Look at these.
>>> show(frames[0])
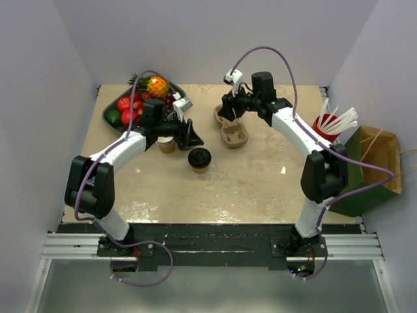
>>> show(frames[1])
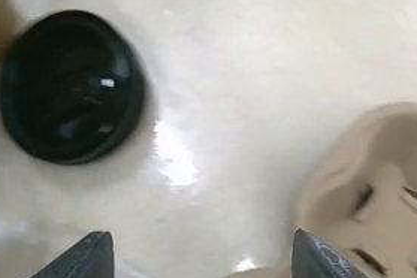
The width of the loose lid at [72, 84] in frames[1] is 8.8 centimeters.
